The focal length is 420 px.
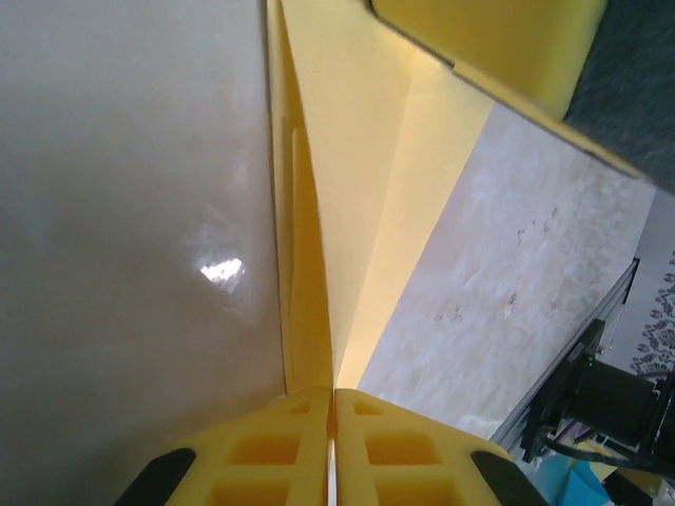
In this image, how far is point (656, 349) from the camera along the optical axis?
61.0cm

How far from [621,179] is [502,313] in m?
0.216

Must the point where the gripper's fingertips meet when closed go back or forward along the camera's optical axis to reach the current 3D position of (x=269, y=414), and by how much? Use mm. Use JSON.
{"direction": "back", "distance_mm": 17}

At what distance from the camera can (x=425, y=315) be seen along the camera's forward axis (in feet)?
0.470

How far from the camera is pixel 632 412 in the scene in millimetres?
351

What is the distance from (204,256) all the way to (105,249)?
0.054 ft

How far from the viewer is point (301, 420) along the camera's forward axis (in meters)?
0.075

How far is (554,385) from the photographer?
354mm

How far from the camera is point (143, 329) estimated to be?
0.068m

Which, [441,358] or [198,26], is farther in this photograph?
[441,358]

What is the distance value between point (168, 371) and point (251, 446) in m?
0.020

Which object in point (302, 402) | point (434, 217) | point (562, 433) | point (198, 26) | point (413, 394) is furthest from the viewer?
point (562, 433)

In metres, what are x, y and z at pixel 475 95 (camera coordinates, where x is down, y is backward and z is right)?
(-0.048, -0.124, 0.043)

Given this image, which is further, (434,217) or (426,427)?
(434,217)

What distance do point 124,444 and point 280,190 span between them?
5.3 cm

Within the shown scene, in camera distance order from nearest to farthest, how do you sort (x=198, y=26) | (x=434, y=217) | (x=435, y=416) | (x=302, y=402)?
(x=198, y=26), (x=302, y=402), (x=434, y=217), (x=435, y=416)

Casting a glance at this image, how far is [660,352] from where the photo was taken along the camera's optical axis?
1.995 ft

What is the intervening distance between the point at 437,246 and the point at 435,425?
0.072 m

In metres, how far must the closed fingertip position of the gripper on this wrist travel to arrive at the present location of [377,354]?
0.036

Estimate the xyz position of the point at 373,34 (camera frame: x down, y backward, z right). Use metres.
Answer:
(-0.046, -0.085, 0.009)

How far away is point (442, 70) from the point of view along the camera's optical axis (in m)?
0.108

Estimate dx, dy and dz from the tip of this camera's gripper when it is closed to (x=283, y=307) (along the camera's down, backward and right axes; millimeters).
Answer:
(-23, 3, -11)

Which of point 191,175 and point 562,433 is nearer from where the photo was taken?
point 191,175

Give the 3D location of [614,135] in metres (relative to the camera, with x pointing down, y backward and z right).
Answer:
(-0.017, -0.058, 0.040)

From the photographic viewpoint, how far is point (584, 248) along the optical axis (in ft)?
1.003

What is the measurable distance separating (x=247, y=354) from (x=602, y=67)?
7.8cm

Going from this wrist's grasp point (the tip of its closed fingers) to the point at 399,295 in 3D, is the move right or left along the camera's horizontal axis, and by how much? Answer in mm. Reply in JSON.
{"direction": "right", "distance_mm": 20}
